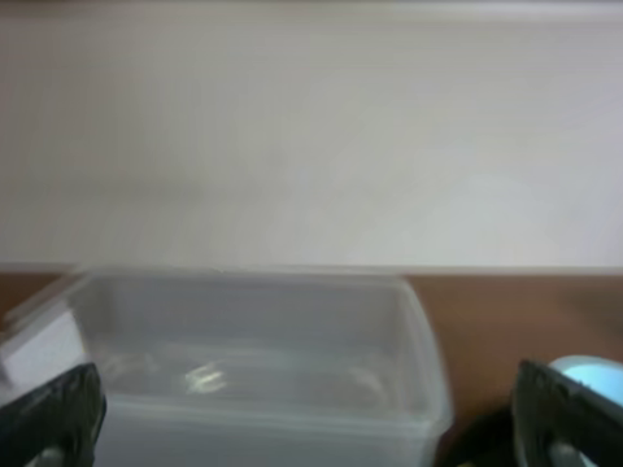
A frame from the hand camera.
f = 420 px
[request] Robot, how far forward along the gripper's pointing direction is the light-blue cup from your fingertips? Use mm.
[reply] 150 millimeters
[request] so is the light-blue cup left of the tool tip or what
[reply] no
